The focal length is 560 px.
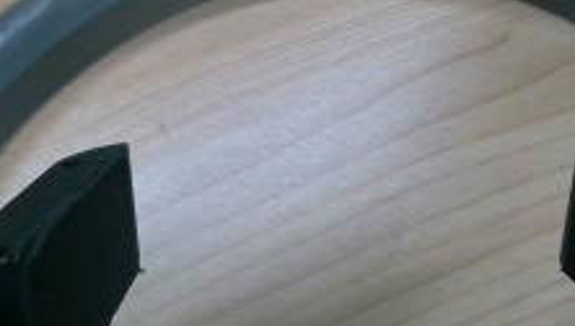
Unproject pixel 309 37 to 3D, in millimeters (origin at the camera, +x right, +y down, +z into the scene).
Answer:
(6, -37, 162)

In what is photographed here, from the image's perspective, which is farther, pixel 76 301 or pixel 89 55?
pixel 89 55

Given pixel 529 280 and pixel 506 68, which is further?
pixel 506 68

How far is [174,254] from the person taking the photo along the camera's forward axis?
138 mm

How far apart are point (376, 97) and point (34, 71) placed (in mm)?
94

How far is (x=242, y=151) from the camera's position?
0.486 ft

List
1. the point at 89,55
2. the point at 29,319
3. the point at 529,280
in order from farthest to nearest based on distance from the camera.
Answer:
the point at 89,55
the point at 529,280
the point at 29,319

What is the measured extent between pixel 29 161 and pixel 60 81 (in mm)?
24

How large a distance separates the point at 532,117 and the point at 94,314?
4.90 inches

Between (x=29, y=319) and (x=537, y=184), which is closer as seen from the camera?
(x=29, y=319)

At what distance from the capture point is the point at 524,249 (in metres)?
0.14

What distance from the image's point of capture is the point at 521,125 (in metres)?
0.15

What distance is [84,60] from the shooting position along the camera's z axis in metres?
0.16

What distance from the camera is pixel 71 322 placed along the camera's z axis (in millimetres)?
77

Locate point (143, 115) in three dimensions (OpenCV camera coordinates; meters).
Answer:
(-0.039, -0.013, 0.152)

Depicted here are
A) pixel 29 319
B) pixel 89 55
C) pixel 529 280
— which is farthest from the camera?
pixel 89 55

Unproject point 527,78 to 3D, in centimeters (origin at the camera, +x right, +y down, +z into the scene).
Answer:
(6.9, -2.4, 15.9)

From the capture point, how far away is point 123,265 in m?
0.09

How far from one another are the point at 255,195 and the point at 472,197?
0.06m

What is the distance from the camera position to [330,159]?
148mm

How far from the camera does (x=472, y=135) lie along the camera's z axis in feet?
0.50

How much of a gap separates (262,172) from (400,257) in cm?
4.1

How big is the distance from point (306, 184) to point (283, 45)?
43 mm
